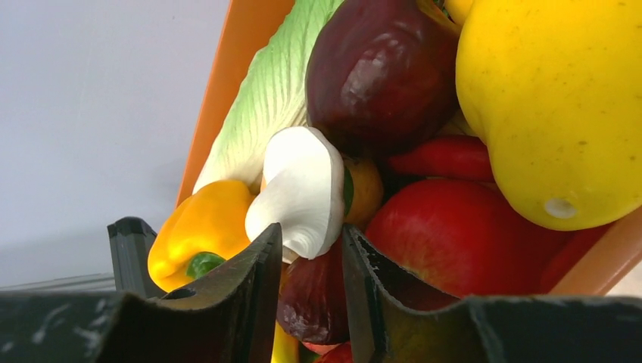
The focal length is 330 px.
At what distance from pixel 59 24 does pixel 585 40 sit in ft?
1.414

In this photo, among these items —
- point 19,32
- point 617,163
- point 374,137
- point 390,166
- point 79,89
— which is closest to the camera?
point 617,163

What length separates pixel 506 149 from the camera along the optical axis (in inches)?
3.35

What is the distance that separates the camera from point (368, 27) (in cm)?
13.0

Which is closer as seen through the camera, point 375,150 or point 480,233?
point 480,233

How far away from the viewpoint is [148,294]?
1.465ft

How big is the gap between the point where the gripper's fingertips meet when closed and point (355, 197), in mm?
35

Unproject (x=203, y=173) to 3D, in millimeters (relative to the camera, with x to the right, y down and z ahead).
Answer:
(-101, -9, 279)

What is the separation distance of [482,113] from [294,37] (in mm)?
135

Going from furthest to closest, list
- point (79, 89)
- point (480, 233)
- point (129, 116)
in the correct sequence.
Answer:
1. point (129, 116)
2. point (79, 89)
3. point (480, 233)

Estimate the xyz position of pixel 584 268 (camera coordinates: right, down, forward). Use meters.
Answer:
(0.068, 0.022, 0.084)

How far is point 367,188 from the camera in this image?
0.180m

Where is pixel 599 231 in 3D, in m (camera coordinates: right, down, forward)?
(0.073, 0.013, 0.085)

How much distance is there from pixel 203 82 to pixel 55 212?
15.53 inches

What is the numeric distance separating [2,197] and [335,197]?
62.7 cm

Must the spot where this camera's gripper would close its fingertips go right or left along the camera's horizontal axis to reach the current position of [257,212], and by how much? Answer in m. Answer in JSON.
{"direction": "left", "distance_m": 0.026}

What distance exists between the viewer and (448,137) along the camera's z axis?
158 mm

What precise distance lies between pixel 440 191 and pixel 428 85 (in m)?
0.045

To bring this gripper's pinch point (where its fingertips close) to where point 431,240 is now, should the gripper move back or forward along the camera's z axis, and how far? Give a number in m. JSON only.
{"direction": "back", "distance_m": 0.021}

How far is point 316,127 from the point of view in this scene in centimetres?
16.4

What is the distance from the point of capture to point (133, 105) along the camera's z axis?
44.1 centimetres

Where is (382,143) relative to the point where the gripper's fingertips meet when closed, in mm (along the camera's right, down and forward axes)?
(32, -39, 3)

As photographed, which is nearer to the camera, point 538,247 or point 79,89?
point 538,247

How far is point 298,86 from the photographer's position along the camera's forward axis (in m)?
0.202

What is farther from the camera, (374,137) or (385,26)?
(374,137)

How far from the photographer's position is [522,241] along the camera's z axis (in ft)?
0.425

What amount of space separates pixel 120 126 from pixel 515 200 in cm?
51.7
